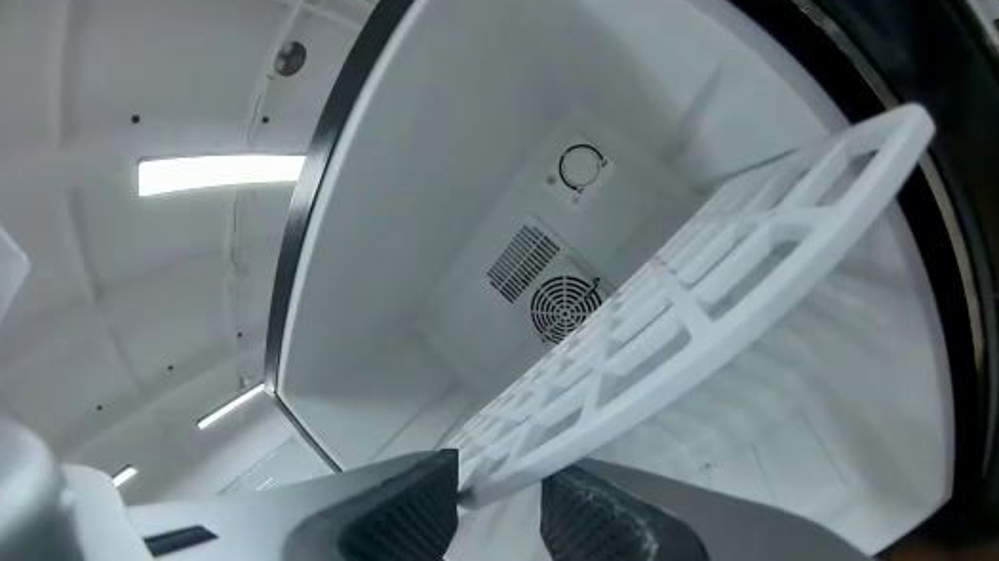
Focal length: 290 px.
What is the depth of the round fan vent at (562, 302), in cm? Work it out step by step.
True size ≈ 7.7 cm
Edges: (534, 328), (585, 282)
Size in the image = sqrt((585 - 534)^2 + (328 - 282)^2) = 69 px
Distance from the camera = focal length * true size / size in the image = 290 * 7.7 / 69 = 32.4 cm
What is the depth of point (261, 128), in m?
1.58
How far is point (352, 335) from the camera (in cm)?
25.6
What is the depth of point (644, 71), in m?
0.11
